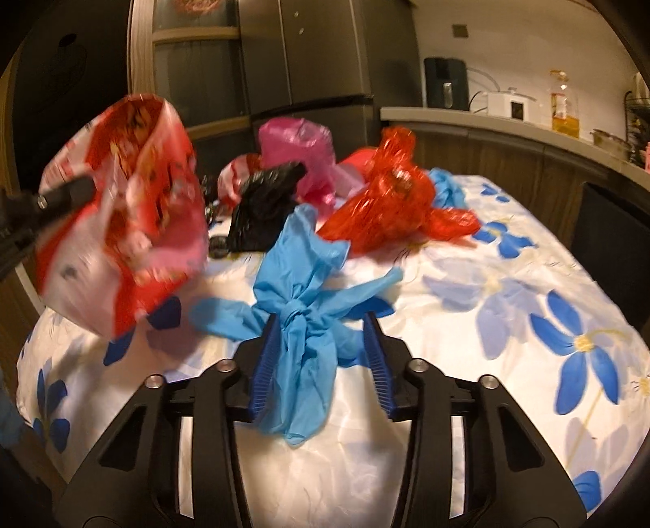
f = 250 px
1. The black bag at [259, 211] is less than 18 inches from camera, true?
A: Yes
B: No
A
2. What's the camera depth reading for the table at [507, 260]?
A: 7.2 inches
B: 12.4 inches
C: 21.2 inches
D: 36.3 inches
A
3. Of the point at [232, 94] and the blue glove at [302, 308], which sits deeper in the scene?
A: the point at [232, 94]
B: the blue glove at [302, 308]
A
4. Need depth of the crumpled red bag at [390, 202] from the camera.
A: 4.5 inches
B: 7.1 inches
B
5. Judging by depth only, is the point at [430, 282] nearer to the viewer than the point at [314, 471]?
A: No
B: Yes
A
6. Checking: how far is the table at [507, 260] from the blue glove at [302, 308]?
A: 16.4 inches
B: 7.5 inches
B
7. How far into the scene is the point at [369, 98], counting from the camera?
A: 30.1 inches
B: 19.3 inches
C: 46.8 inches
A
